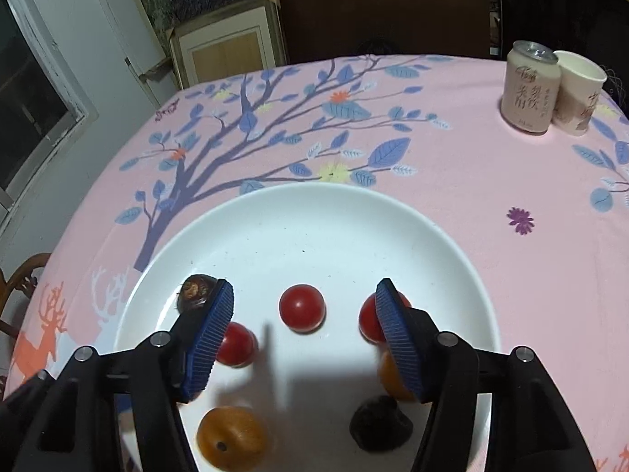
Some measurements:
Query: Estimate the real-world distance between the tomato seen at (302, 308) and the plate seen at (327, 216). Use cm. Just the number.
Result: 7.5
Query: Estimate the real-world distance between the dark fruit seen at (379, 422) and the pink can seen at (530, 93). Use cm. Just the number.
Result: 30.5
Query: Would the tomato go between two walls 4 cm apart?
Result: Yes
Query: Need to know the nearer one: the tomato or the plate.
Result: tomato
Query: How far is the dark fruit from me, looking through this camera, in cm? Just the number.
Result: 10.5
